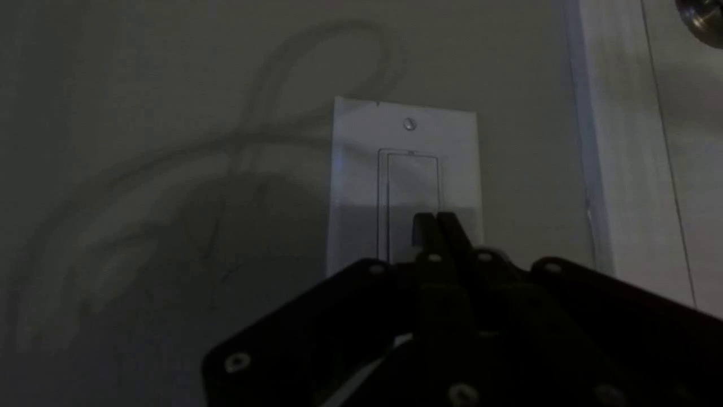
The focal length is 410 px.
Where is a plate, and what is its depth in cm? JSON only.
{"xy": [359, 163], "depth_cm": 21.2}
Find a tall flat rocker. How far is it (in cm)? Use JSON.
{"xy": [412, 186], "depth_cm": 21.5}
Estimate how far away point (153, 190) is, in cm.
19.0
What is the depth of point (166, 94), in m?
0.202
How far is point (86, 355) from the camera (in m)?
0.169
